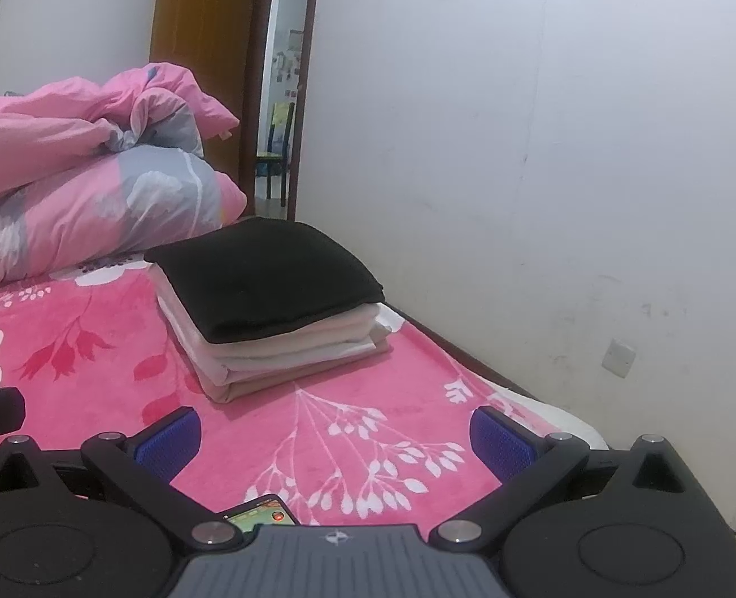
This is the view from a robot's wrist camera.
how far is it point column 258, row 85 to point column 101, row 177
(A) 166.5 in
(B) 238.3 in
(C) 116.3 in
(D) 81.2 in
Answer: (D)
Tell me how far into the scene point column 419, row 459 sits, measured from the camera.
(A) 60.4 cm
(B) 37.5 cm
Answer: (B)
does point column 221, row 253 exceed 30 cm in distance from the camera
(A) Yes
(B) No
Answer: (A)
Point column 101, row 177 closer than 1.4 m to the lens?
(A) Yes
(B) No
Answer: (A)
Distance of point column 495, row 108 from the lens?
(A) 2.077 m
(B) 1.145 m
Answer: (B)
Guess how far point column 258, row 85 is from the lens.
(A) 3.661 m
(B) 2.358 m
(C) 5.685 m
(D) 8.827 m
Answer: (B)
